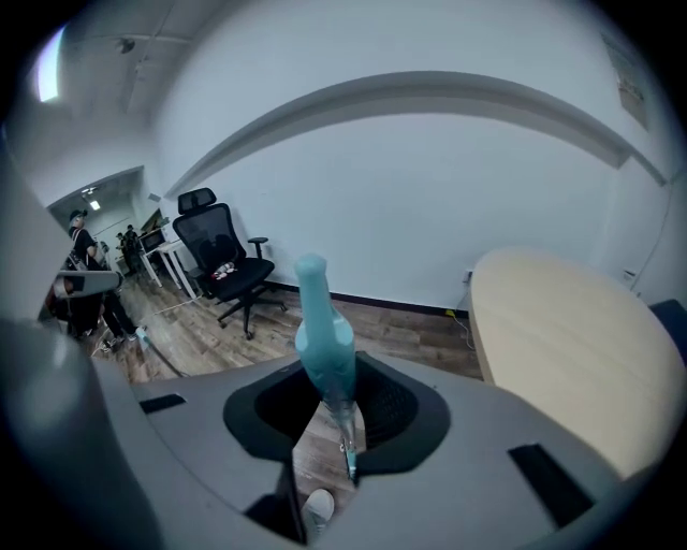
I want to know how far the spot at (238, 286) is from the spot at (473, 150). [metres]
1.645

What's the difference between how far the spot at (392, 281) is and how far the spot at (432, 261) is from the camera in metres?
0.201

I need to know which of the spot at (219, 199) and the spot at (204, 344) is farther from the camera.
spot at (219, 199)

Which one is closer to the lens, the spot at (238, 286) or the spot at (473, 150), in this image?
spot at (473, 150)

Estimate the distance from the camera to the spot at (393, 156). [metres]
0.737

Now find how far the spot at (393, 156) is from the spot at (219, 199). [metres]
1.711

Estimate the true distance between the spot at (204, 344) and the spot at (432, 261). [metres]
1.942

